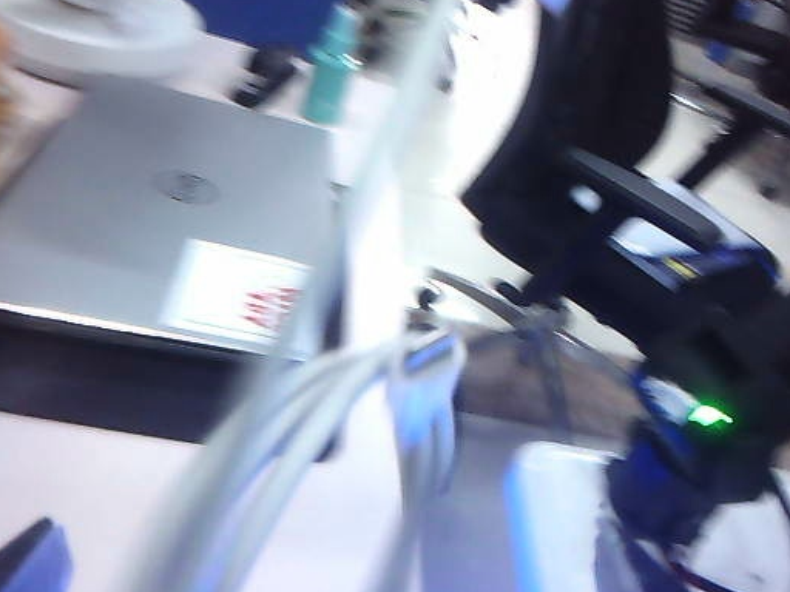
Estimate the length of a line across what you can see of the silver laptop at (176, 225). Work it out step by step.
Actual size ≈ 21.3 cm
Edges: (14, 183), (311, 261)
Size in pixels = √((311 − 14)² + (261 − 183)²) = 307 px
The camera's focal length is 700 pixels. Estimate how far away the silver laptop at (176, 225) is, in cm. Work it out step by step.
Depth = focal length × actual size / size in pixels = 700 × 21.3 / 307 = 48.6 cm
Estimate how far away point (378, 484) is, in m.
0.414
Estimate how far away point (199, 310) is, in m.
0.449
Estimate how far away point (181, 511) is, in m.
0.365
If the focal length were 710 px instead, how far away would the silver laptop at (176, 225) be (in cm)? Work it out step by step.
Depth = focal length × actual size / size in pixels = 710 × 21.3 / 307 = 49.3 cm
